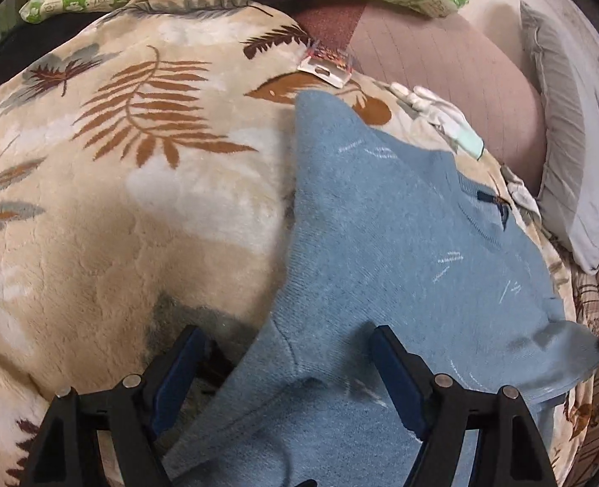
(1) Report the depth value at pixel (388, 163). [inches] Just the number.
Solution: 6.6
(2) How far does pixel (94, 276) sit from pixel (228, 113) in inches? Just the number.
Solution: 5.9
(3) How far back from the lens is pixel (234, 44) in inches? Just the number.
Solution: 8.9
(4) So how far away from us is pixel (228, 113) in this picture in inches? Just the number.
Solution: 7.0
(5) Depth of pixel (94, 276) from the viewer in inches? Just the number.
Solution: 3.9
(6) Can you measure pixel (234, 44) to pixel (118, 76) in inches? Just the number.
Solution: 5.4
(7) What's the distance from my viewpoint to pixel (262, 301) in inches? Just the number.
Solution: 5.0
